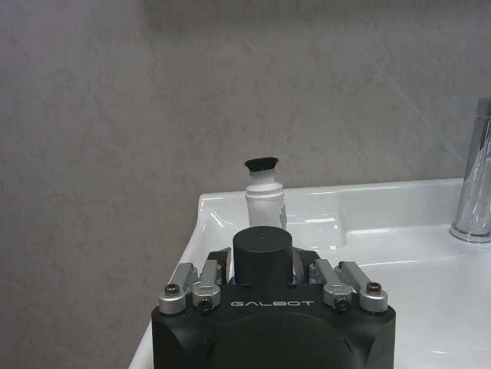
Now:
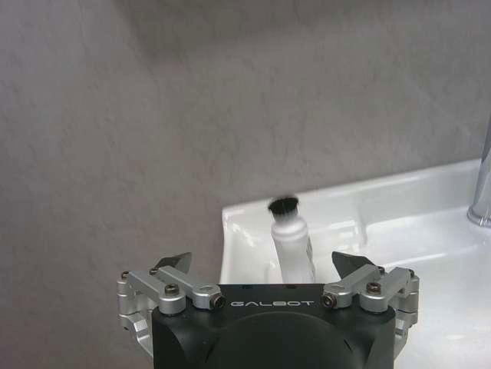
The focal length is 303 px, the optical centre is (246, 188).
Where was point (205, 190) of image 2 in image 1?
[186, 172]
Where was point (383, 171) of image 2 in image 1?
[368, 177]
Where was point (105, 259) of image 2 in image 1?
[67, 236]
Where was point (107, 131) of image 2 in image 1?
[98, 96]
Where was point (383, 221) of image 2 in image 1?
[365, 228]
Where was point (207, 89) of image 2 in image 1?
[204, 68]
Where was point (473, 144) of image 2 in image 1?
[458, 163]
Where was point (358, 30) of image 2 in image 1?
[354, 33]
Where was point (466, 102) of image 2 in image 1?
[452, 119]
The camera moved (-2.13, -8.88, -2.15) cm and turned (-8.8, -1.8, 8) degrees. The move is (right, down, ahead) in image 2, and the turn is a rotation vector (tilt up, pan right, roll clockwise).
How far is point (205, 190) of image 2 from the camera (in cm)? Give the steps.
Same point in image 1: (186, 172)
Lens distortion: small
Without the rotation = (186, 172) rotated by (8.8, 1.8, -8) degrees = (190, 133)
Shift in y = 133 - 190 = -57 px
Pixels from centre = 133 - 188 = -55 px
Depth = (focal length · move down - pixels from centre · move ahead) / shift = (303 · (-8.88) - (-55) · (-2.15)) / (-57) = (-2690.64 - 118.25) / (-57) = -2808.89 / (-57) = 49.3 cm
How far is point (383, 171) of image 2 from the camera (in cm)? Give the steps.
Same point in image 1: (368, 177)
Lens distortion: small
Without the rotation = (368, 177) rotated by (8.8, 1.8, -8) degrees = (376, 111)
Shift in y = 111 - 171 = -60 px
Pixels from centre = 111 - 188 = -77 px
Depth = (focal length · move down - pixels from centre · move ahead) / shift = (303 · (-8.88) - (-77) · (-2.15)) / (-60) = (-2690.64 - 165.55) / (-60) = -2856.19 / (-60) = 47.6 cm
